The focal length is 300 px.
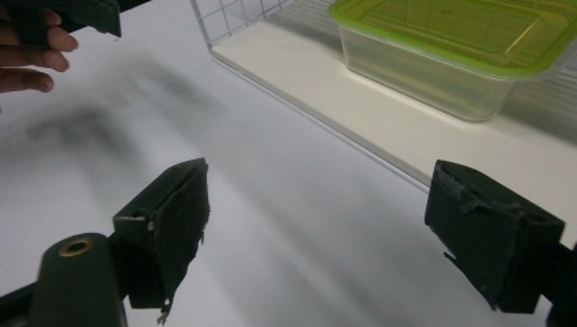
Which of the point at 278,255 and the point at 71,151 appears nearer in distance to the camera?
the point at 278,255

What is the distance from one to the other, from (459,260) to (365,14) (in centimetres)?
21.5

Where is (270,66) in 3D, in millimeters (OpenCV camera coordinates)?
(-17, -92, 280)

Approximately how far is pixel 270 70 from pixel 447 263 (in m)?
0.210

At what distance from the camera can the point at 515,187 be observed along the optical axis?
0.171 meters

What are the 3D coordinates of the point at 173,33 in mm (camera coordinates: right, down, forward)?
(-147, -167, 379)

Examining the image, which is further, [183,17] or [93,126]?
[183,17]

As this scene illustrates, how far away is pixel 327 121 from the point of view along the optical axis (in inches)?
9.17

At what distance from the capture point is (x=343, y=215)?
190 millimetres

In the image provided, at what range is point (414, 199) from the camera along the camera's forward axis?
0.624 ft

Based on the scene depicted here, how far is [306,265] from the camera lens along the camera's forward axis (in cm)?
17.2

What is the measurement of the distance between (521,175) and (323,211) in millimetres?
121

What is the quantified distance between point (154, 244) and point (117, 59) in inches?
14.56

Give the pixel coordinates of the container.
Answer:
(451, 51)

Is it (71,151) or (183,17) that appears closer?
(71,151)

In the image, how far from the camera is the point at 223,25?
370 mm

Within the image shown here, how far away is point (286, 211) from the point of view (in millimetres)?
197

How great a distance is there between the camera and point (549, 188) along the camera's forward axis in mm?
168
